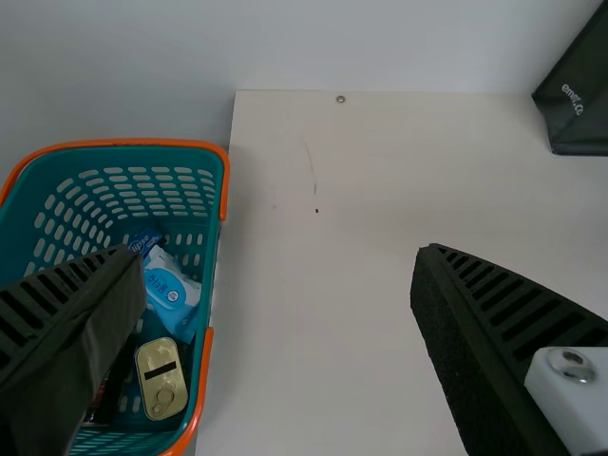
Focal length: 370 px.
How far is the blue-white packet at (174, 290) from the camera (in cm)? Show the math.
True span ≈ 6.3 cm
Opposite edges: (155, 311), (187, 278)
Span in pixels = √((187 - 155)² + (311 - 278)²) = 46 px
Distance from the camera = focal length · true span / span in pixels = 370 · 6.3 / 46 = 50.7 cm
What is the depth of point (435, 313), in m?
0.097
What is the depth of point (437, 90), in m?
0.599
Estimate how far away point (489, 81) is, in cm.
58.3
